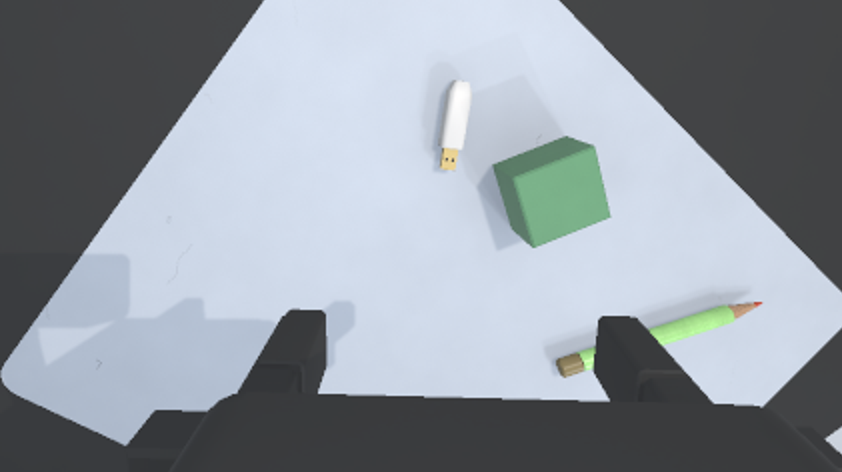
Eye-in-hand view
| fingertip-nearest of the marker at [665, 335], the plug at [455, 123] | The plug. |
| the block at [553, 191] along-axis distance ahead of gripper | 15.2 cm. |
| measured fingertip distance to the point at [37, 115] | 24.4 cm. |
